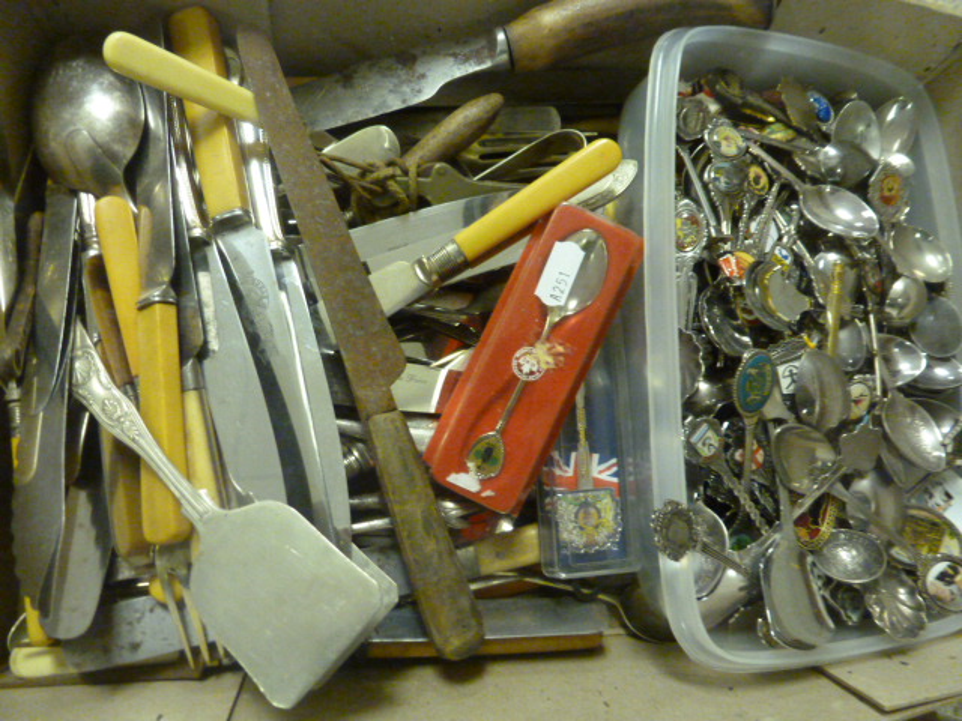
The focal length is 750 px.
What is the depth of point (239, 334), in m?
0.34
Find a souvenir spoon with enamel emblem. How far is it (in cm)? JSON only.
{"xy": [570, 305], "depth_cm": 36.7}
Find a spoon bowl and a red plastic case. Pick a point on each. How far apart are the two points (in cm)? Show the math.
Spoon bowl: pixel (86, 120), depth ≈ 37.0 cm
Red plastic case: pixel (534, 364), depth ≈ 36.4 cm
Offset across the image ≈ 25.1 cm
Depth offset = 37.0 − 36.4 = 0.6 cm
Total distance = √(offset across the image² + depth offset²) = √(25.1² + 0.6²) = 25.1 cm
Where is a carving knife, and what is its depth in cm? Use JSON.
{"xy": [364, 361], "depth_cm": 35.1}
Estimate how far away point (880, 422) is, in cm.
44.0
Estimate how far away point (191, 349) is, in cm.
34.0
